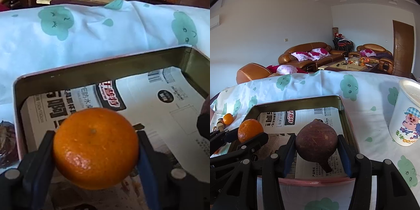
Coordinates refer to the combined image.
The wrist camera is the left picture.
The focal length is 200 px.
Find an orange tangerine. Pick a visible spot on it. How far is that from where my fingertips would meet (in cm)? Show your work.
Where the fingertips would meet: pixel (94, 137), depth ≈ 13.1 cm
Orange tangerine: pixel (96, 148), depth ≈ 9.0 cm
Ahead = object depth − fingertip depth = 9.0 − 13.1 = -4.1 cm
Right of the fingertips ≈ 0.1 cm
Down from the fingertips ≈ -0.5 cm
Straight-line distance = √(ahead² + right² + down²) = √((-4.1)² + 0.1² + (-0.5)²) = 4.1 cm
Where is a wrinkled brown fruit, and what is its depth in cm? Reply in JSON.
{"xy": [0, 144], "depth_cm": 13.7}
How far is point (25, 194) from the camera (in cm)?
6.6
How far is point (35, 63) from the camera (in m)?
0.221
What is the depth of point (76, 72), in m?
0.181
